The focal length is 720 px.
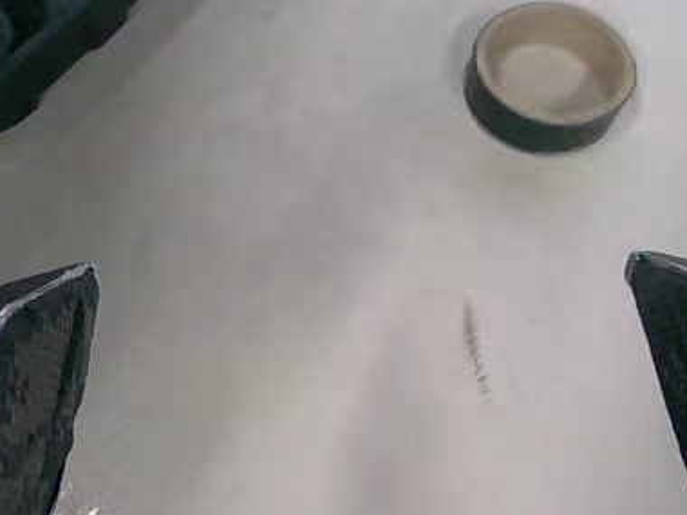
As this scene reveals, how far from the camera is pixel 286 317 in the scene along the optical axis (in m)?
0.201

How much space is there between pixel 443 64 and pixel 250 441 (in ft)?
0.436

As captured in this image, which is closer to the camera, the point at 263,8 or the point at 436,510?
the point at 436,510

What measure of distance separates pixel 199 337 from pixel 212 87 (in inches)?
3.22

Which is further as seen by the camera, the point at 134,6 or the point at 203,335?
the point at 134,6

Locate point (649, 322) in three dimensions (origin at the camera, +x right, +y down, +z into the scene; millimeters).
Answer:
(41, 9, 100)

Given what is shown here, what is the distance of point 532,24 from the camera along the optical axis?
0.231 m

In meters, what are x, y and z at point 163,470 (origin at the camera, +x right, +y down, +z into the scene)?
(-0.046, 0.055, 0.185)

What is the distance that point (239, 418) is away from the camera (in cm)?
19.1

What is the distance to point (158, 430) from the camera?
188 mm

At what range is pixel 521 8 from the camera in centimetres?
22.9

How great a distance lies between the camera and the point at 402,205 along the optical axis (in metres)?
0.214

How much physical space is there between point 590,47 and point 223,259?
13.6 cm

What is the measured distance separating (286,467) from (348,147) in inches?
3.76

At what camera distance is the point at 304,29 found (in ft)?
0.769

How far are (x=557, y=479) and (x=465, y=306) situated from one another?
0.050m

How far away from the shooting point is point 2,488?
0.226 feet

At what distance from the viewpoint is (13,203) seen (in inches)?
8.14

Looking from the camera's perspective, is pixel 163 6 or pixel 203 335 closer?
pixel 203 335

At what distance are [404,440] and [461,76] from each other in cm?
11.6

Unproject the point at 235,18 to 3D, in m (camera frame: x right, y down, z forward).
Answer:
(-0.037, -0.081, 0.235)
